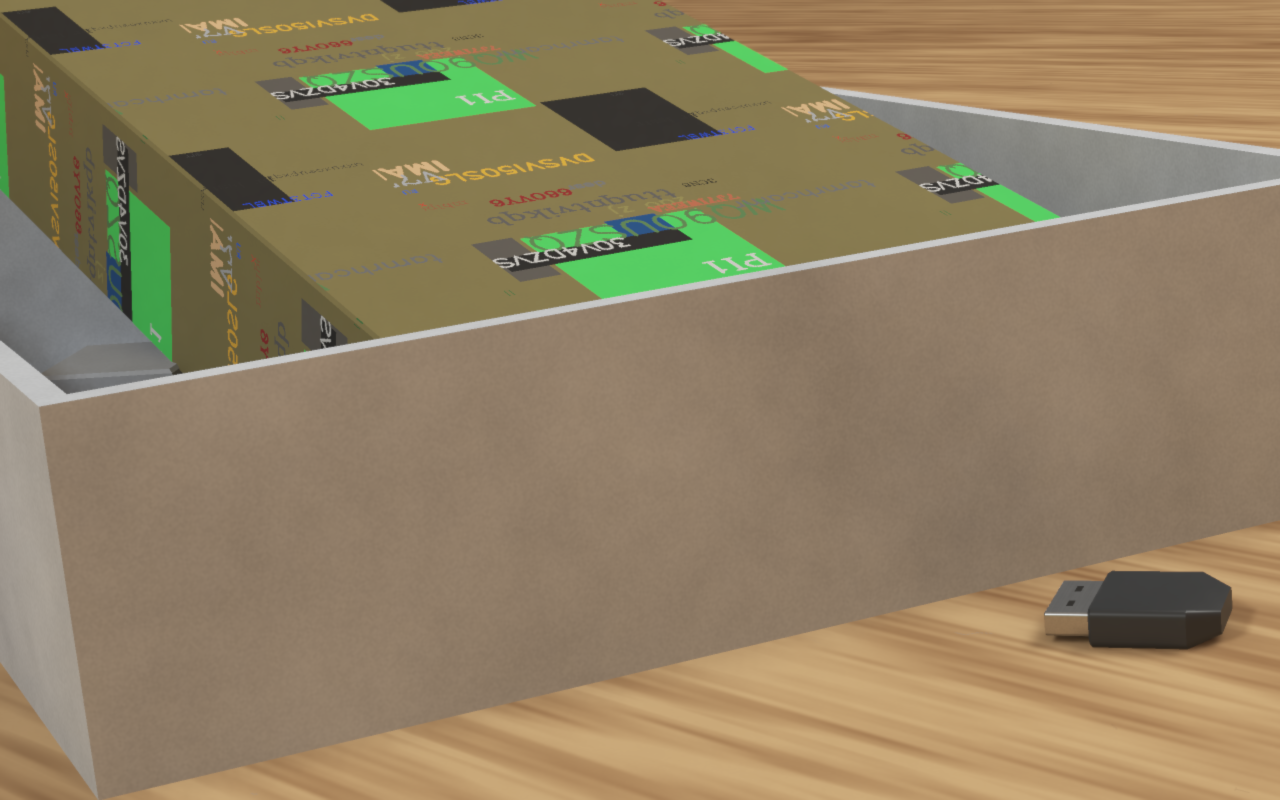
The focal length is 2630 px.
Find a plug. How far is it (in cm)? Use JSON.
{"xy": [1141, 609], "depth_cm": 50.9}
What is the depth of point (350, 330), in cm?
57.1
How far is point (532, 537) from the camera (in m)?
0.512
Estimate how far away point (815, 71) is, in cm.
153.7
